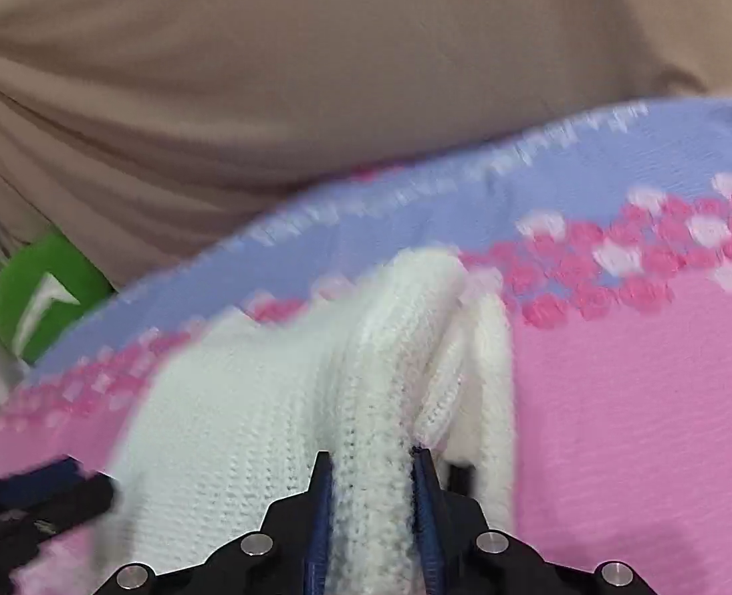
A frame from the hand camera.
Please tell me the depth of the surface at (x=68, y=168) as seen from the camera. A rough figure will do.

Approximately 554 millimetres.

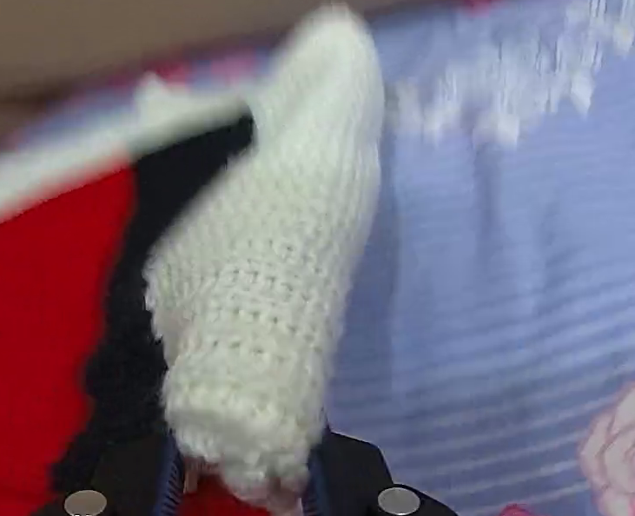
Please tell me the depth of the surface at (x=478, y=476) as seen from the camera. A rough figure will do.

Approximately 138 millimetres.

